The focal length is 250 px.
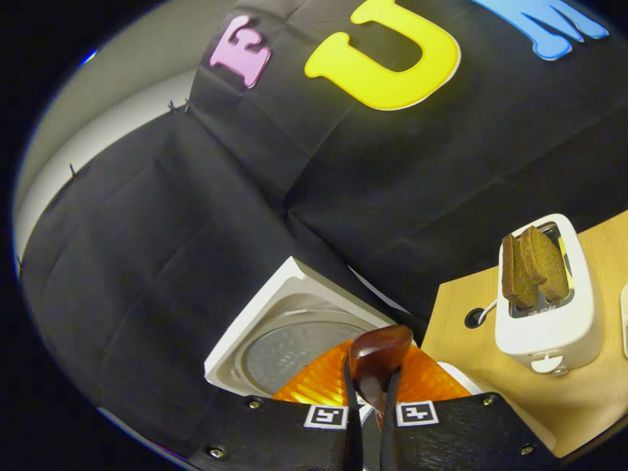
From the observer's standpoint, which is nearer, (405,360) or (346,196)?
(405,360)

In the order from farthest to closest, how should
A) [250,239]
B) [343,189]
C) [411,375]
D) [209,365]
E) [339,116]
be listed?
[250,239], [343,189], [339,116], [209,365], [411,375]

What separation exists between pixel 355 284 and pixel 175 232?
71.1 cm

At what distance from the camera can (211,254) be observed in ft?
2.867

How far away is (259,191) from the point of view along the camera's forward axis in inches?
30.49

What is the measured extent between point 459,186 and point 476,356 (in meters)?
0.429

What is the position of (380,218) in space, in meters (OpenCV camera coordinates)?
(0.181, -0.054, 0.646)

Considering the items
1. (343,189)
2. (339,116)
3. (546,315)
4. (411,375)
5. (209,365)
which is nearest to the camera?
(411,375)

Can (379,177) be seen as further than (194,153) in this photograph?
No

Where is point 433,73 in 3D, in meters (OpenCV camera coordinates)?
(0.211, -0.375, 0.336)

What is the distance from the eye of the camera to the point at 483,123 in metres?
0.348

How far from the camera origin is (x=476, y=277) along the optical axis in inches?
19.68

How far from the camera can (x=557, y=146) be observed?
260 mm

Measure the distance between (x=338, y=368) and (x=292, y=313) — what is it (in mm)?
141

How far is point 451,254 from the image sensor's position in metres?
0.581

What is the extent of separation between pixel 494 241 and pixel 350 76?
1.935ft

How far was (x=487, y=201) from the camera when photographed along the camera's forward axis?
44.6 cm

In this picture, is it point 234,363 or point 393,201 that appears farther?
point 393,201

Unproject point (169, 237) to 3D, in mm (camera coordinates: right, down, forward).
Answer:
(-571, 9, 824)

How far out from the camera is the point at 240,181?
76.1cm

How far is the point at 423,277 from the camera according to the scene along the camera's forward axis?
66.5cm

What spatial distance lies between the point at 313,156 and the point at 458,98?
0.417 metres

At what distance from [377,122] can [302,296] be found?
1.549ft
